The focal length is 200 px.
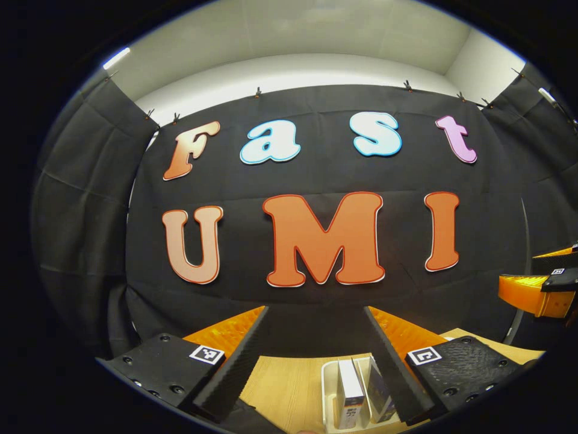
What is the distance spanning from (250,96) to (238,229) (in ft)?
2.365

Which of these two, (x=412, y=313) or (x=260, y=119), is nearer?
(x=412, y=313)

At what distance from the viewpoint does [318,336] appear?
0.576 metres

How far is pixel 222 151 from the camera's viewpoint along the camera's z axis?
723mm

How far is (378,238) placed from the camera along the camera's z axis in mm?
567

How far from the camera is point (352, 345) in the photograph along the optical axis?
22.07 inches

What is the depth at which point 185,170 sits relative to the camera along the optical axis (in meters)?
0.743

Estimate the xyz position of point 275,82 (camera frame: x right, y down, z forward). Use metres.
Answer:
(-0.104, -0.795, 0.775)

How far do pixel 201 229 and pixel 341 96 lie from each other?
85.9 centimetres

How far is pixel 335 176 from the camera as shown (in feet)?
2.052

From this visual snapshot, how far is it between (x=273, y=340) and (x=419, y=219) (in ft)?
2.440

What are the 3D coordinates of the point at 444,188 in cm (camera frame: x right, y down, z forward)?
(57.6, -12.7, 54.6)

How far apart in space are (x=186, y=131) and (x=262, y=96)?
41.2cm

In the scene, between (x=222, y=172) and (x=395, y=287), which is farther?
(x=222, y=172)

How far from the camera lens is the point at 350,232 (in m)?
0.577

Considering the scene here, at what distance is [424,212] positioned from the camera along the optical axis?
0.546 metres

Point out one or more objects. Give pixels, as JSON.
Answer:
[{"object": "desk", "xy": [286, 386]}, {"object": "bookshelf", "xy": [329, 392]}]
